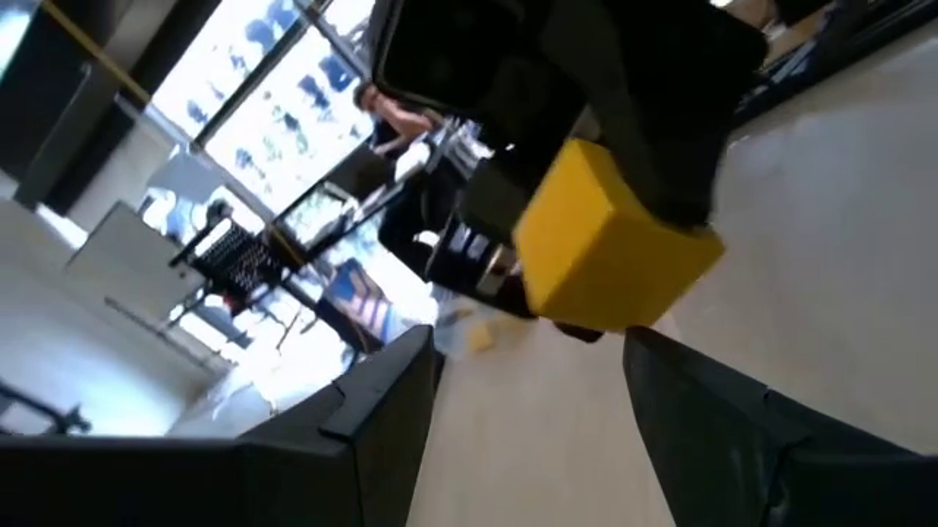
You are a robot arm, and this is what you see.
> I'd like to know the width of the smaller yellow block at (610, 264).
About 4.0 cm
> Range to the smaller yellow block at (610, 264)?
About 9.6 cm
